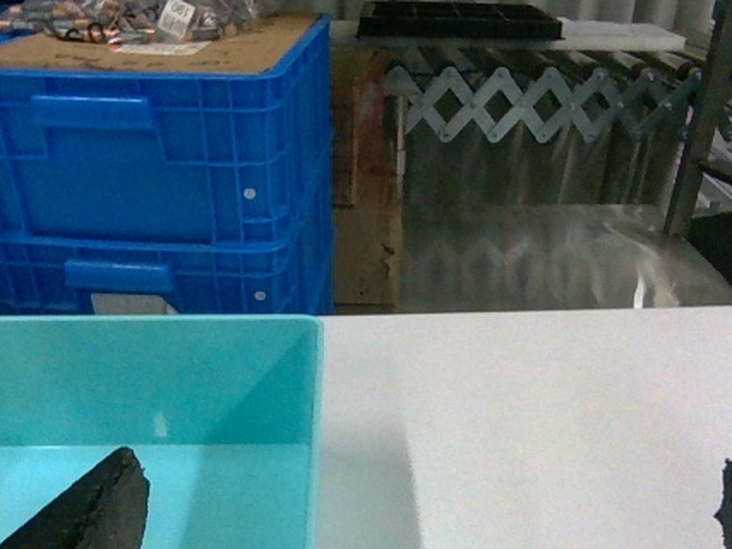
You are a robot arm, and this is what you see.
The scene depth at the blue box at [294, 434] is 46.8cm.
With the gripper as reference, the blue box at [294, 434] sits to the left.
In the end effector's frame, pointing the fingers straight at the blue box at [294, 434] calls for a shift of 5.9cm to the left and 24.6cm down.
